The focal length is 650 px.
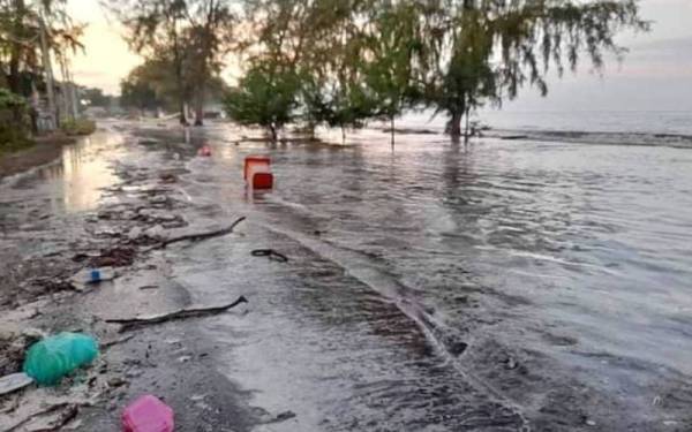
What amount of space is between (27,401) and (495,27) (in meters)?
30.2

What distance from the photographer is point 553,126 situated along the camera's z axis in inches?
2335

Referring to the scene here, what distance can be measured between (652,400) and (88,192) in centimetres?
1110

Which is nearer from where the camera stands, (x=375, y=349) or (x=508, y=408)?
(x=508, y=408)

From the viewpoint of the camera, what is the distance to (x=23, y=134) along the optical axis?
27641mm

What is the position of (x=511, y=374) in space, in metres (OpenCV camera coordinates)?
(1.00, 0.96, 3.91)

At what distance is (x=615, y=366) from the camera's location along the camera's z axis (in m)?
4.03

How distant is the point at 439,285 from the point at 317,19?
30.4 meters

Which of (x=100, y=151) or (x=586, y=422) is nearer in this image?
(x=586, y=422)

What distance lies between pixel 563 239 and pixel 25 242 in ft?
21.3

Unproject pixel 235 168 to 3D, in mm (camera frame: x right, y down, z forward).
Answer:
(-3006, -1290, 17719)

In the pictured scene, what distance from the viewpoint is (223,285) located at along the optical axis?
5.83 m

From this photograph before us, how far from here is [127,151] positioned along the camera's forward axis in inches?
981

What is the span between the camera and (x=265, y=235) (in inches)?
323

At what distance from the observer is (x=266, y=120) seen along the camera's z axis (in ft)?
111

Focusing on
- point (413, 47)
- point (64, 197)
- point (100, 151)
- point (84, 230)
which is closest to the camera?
point (84, 230)

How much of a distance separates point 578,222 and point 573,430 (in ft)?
20.7

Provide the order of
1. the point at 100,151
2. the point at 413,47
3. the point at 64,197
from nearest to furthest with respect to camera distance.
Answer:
the point at 64,197
the point at 100,151
the point at 413,47

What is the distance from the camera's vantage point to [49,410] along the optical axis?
340 centimetres

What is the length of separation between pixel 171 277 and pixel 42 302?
118 cm

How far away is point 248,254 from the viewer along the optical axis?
7.12 meters

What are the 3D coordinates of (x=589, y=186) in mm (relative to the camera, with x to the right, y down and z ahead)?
(5090, -626, 13547)

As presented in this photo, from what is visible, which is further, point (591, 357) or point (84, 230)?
point (84, 230)
